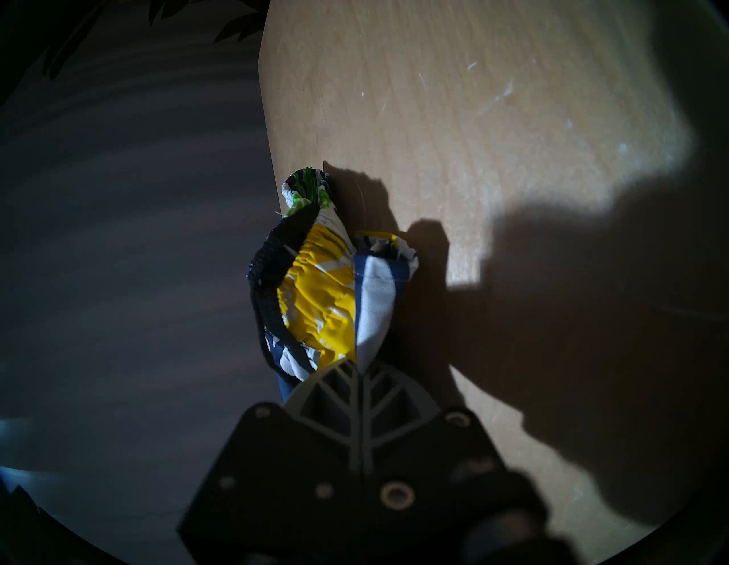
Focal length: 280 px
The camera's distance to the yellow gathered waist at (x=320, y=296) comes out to 11.9 centimeters.
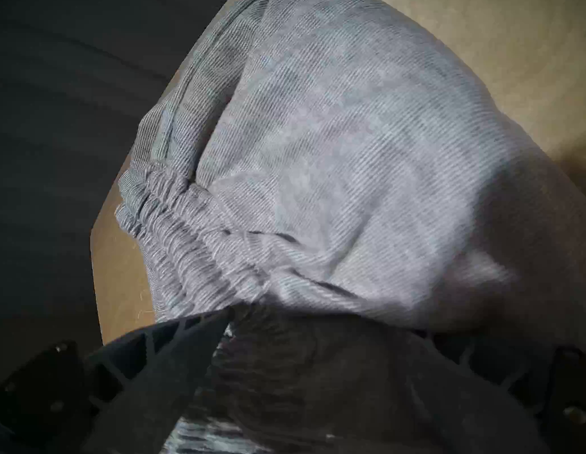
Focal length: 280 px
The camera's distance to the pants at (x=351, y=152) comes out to 8.8 centimeters.
